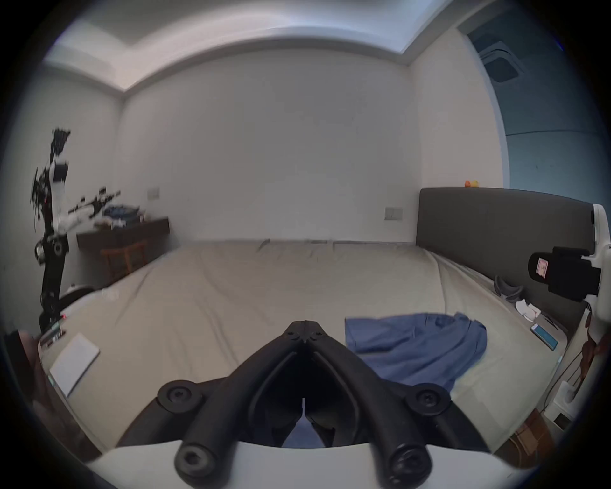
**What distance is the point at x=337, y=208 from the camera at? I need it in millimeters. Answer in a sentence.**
The point at x=337, y=208 is at a depth of 1398 mm.

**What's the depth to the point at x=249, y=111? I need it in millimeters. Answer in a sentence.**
The range from the camera to the point at x=249, y=111 is 1159 mm.

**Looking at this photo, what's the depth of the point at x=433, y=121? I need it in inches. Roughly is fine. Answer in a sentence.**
Relative to the camera, the point at x=433, y=121 sits at a depth of 40 in.

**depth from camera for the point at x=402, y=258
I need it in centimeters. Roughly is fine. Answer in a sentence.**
Relative to the camera, the point at x=402, y=258 sits at a depth of 106 cm.

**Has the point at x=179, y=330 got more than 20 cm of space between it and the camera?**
Yes.

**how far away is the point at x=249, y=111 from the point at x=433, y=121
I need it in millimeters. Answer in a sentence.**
The 3D distance between the point at x=433, y=121 and the point at x=249, y=111 comes to 1526 mm.

